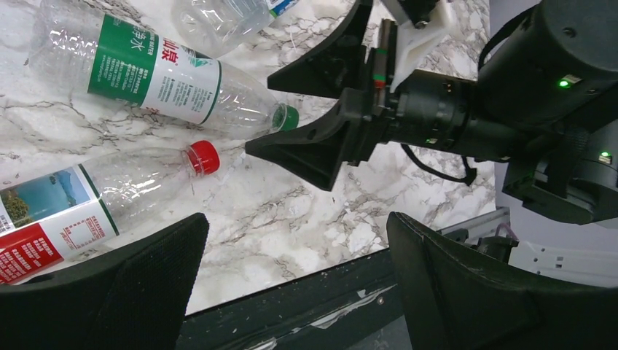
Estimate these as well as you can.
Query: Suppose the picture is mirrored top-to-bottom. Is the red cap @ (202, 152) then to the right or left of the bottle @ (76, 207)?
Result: Right
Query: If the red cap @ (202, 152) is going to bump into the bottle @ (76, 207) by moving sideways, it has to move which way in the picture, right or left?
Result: Left
